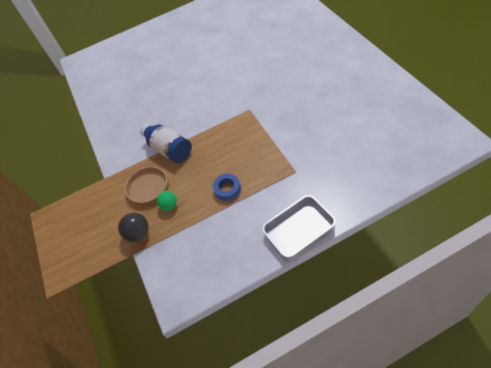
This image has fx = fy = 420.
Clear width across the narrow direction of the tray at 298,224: 3 inches
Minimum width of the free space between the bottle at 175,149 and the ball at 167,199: 3 inches
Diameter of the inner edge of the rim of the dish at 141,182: 3 inches
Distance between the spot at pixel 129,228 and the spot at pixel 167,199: 4 inches
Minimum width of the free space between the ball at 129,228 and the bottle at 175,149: 5 inches
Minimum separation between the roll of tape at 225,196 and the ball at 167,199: 3 inches
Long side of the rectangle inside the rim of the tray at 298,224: 4 inches
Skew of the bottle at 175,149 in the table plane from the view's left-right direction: 39 deg
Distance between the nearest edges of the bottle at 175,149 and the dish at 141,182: 1 inch
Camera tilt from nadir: 36 deg
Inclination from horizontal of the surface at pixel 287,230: 0 deg
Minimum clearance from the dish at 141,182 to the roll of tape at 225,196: 4 inches
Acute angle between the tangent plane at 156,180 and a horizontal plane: 0 deg
